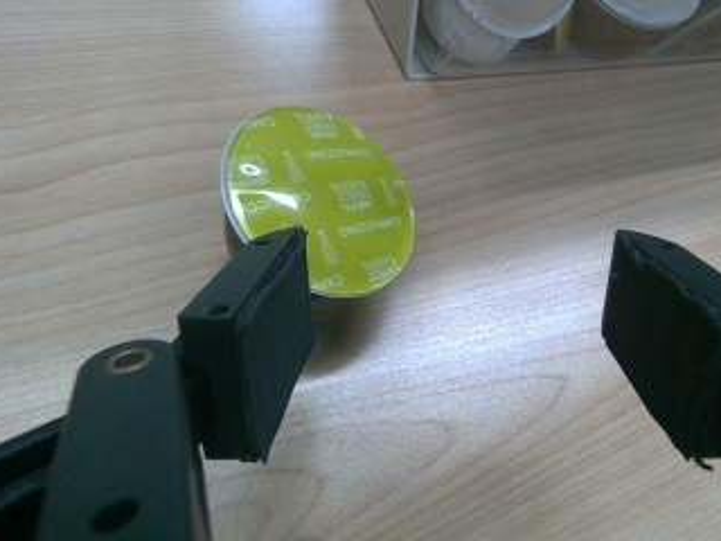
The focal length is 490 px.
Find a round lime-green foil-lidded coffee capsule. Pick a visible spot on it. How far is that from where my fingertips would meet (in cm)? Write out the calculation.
Where the fingertips would meet: pixel (449, 249), depth ≈ 10.8 cm
Round lime-green foil-lidded coffee capsule: pixel (318, 199), depth ≈ 12.2 cm
Ahead = object depth - fingertip depth = 12.2 - 10.8 = 1.4 cm
Right of the fingertips ≈ -3.2 cm
Down from the fingertips ≈ -1.3 cm
Straight-line distance = √(ahead² + right² + down²) = √(1.4² + (-3.2)² + (-1.3)²) = 3.7 cm
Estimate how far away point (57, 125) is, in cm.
16.1
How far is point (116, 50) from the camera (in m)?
0.184
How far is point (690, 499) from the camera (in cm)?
13.7
